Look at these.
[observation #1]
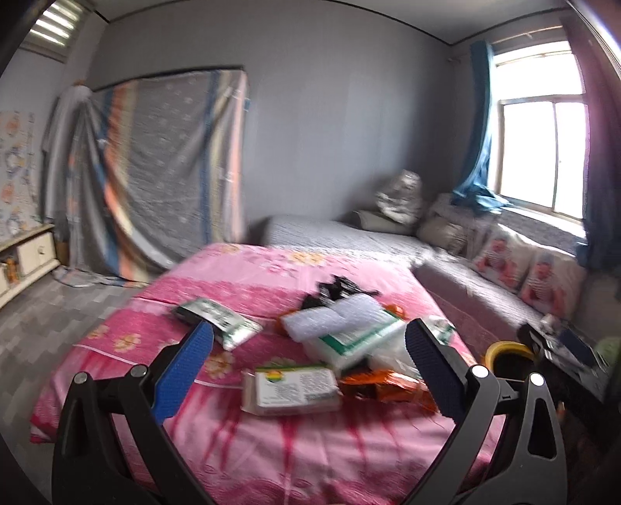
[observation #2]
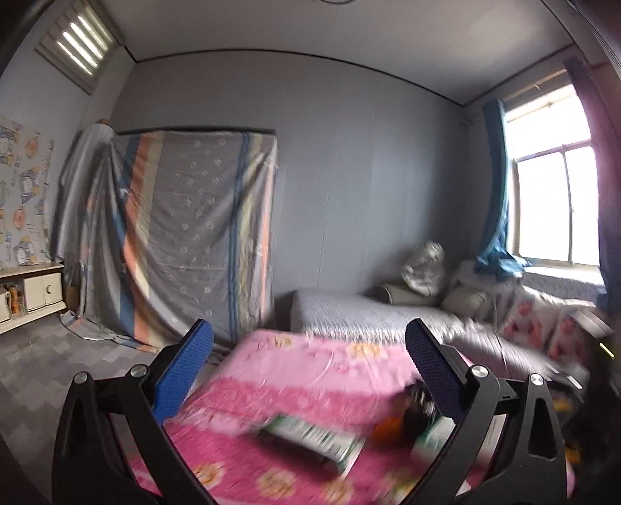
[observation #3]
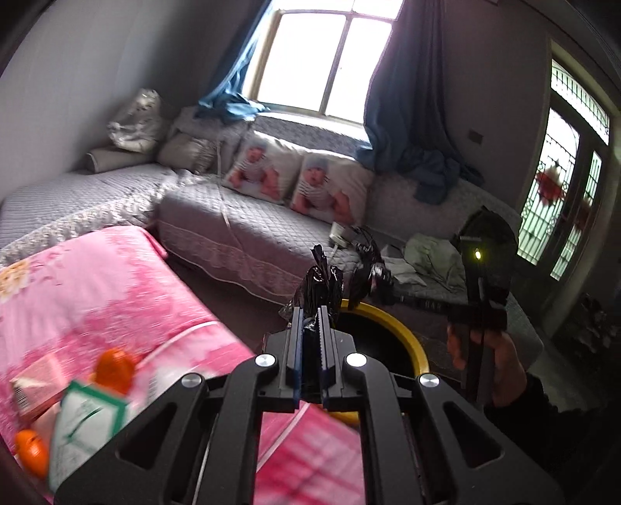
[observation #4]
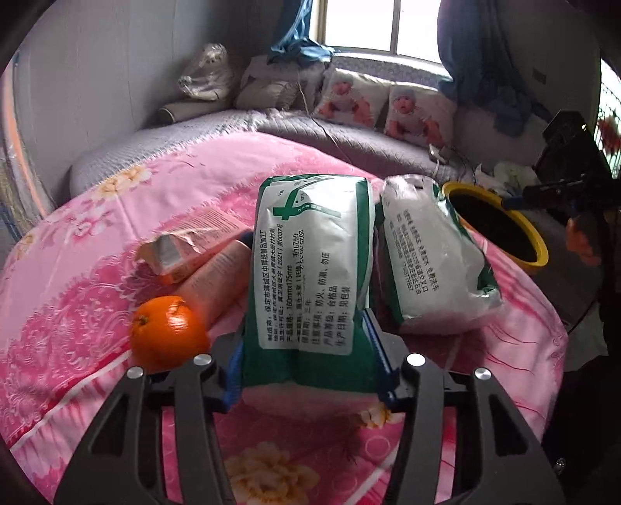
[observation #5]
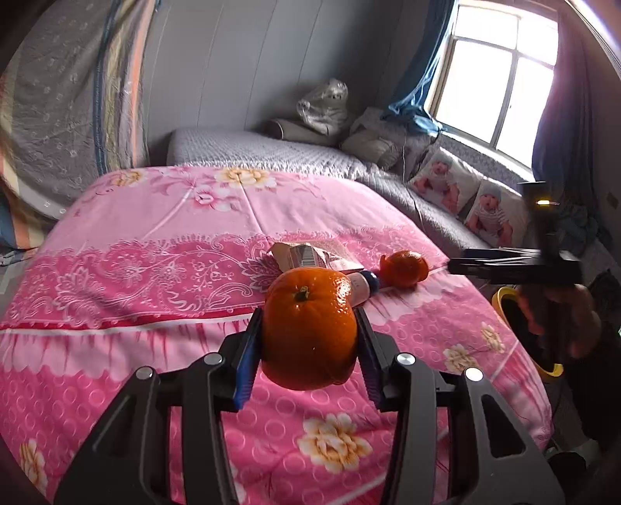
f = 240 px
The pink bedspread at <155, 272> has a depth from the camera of 21.8 cm.
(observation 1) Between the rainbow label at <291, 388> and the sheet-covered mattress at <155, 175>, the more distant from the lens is the sheet-covered mattress.
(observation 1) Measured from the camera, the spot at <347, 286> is 44.3 cm away.
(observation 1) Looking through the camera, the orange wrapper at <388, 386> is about 23.8 cm away.
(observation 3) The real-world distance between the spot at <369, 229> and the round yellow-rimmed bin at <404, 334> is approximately 89.4 cm.
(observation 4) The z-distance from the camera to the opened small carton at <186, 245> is 18.3 cm.
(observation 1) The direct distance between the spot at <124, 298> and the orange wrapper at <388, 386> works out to 177.6 cm.
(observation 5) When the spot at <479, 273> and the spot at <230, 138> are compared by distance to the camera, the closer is the spot at <479, 273>.
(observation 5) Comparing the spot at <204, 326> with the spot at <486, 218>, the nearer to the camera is the spot at <204, 326>.
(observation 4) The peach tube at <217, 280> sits 17.5 cm from the camera.
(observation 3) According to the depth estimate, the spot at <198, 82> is 168.3 cm from the camera.
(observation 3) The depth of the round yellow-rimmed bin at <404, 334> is 43.5 cm.
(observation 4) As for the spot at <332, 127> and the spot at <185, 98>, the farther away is the spot at <185, 98>.
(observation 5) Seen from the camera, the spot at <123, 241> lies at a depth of 23.5 cm.
